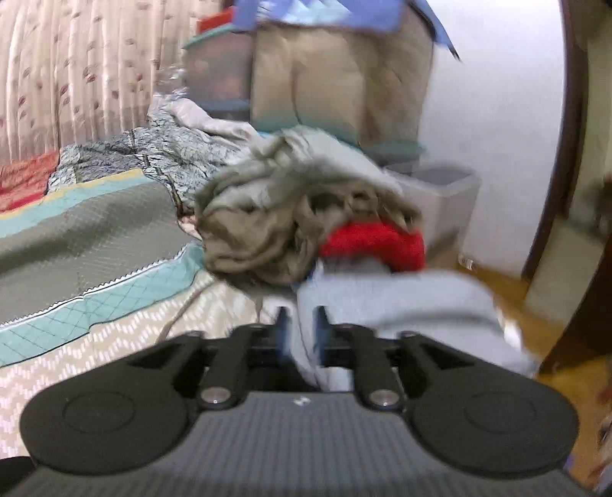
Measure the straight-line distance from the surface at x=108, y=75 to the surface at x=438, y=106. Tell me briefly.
As the crow flies, the surface at x=108, y=75 to the surface at x=438, y=106 is 1.503 meters.
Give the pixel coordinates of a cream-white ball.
I can't answer that: there isn't a cream-white ball in the photo.
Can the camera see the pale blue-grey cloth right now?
yes
